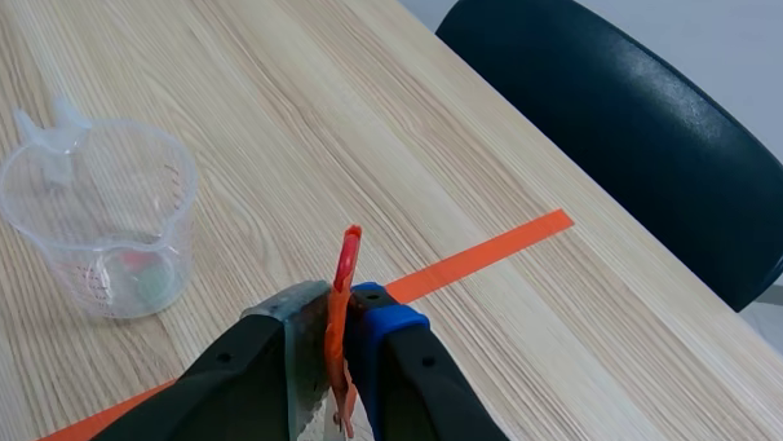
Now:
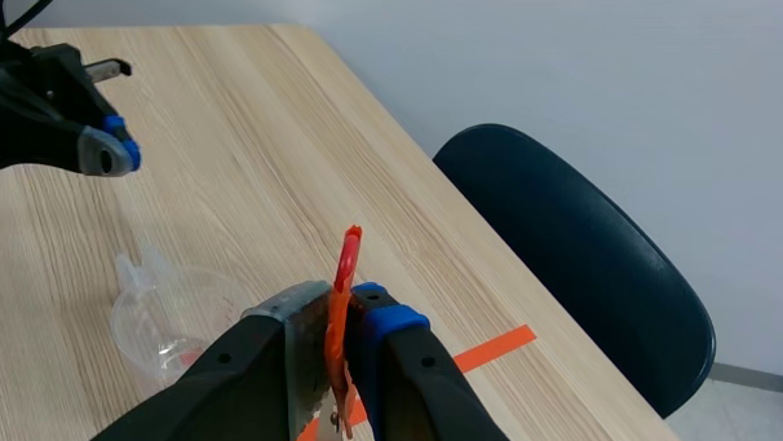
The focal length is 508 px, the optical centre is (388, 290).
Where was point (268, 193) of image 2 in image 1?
[234, 69]
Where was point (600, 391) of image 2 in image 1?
[657, 282]
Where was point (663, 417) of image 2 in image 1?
[737, 310]
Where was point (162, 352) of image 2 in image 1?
[96, 249]
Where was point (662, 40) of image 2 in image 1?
out of view
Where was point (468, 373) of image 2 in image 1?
[493, 264]
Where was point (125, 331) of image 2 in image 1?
[27, 206]
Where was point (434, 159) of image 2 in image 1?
[438, 32]
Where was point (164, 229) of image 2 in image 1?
[103, 110]
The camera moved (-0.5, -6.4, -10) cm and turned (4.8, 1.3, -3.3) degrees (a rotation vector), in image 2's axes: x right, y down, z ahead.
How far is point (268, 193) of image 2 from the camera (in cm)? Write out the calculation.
In image 1: (234, 69)
Lens distortion: small
Without the rotation = (234, 69) rotated by (-4.8, -1.3, 3.3) degrees = (238, 108)
Shift in y = 108 - 193 = -85 px
Pixels from centre = 108 - 290 = -182 px
Depth = (focal length * move down - pixels from centre * move ahead) / shift = (508 * (-6.4) - (-182) * (-10)) / (-85) = (-3251.2 - 1820) / (-85) = -5071.2 / (-85) = 59.7 cm
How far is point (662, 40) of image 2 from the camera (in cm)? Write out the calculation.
In image 1: out of view, so can't triangulate
Estimated depth ≈ 83.2 cm
